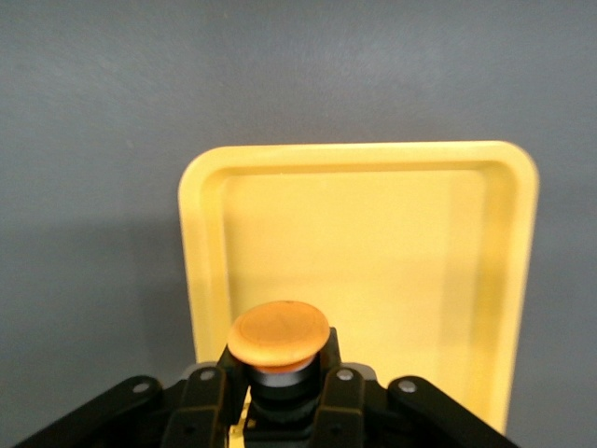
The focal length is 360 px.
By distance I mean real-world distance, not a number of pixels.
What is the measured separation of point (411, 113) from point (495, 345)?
0.689ft

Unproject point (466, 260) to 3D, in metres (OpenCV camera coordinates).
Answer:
(0.144, 0.031, 0.313)

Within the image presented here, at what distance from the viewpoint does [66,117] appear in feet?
0.891

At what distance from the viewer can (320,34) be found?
0.266 meters

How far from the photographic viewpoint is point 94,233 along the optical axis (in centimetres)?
29.4

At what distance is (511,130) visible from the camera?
29.0cm

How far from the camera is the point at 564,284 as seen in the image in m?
0.326

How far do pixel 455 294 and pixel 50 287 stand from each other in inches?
13.81

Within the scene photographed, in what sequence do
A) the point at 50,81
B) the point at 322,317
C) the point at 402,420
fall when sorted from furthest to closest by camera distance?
the point at 50,81 > the point at 322,317 > the point at 402,420

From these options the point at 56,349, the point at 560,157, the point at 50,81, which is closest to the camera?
the point at 50,81

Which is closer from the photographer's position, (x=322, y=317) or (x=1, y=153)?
(x=322, y=317)

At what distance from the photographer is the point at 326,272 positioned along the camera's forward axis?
1.011 feet

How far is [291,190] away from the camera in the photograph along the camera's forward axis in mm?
290

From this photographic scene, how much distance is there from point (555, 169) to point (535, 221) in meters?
0.046

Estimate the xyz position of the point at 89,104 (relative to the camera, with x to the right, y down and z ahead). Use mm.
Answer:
(-160, -92, 270)

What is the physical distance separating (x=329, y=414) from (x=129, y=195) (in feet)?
0.837

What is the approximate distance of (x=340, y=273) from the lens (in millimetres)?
309

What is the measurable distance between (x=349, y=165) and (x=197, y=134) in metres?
0.120

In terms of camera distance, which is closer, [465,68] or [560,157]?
[465,68]

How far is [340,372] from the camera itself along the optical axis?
11.8 centimetres

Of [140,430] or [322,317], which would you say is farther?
[322,317]

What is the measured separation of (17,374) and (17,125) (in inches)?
8.64

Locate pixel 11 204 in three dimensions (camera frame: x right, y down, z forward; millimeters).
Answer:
(-231, -16, 285)
